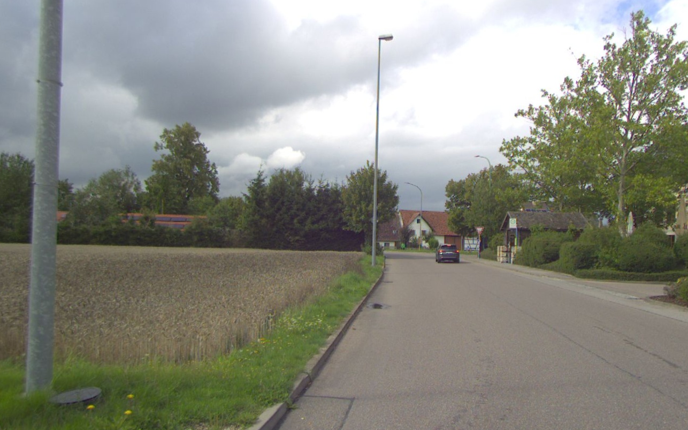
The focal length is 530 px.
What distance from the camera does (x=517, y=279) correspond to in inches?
856

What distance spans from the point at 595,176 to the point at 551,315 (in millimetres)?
29397

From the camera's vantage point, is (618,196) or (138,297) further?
(618,196)

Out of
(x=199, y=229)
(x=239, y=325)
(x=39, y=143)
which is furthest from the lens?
(x=199, y=229)

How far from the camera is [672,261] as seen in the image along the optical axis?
2358 cm

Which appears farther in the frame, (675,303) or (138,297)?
(675,303)

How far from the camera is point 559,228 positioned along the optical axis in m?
30.8

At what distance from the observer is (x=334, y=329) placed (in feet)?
28.1

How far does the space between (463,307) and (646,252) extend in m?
15.0

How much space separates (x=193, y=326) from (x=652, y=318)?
9322 mm

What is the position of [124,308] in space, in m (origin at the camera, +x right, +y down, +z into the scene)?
(-3.63, 1.48, 8.71)

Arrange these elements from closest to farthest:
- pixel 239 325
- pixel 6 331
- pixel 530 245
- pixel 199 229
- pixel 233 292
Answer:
pixel 6 331 < pixel 239 325 < pixel 233 292 < pixel 530 245 < pixel 199 229

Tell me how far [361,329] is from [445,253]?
35.4m

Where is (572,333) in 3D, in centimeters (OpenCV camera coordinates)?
(393, 196, 893)

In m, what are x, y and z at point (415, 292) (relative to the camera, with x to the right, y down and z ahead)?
(2.16, 2.25, 15.83)

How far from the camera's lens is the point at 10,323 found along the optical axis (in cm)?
672

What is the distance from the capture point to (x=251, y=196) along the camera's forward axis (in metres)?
56.9

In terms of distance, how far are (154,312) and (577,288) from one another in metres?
14.2

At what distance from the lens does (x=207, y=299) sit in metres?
10.1

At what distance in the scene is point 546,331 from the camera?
9.14 meters

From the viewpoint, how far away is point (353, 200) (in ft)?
177

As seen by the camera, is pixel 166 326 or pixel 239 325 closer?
pixel 166 326

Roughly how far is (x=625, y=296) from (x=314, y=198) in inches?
1776
